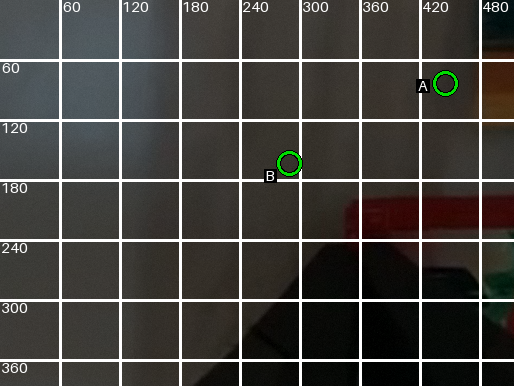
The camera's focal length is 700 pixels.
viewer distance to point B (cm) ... 10.9
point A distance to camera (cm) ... 10.6
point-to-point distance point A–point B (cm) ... 2.7
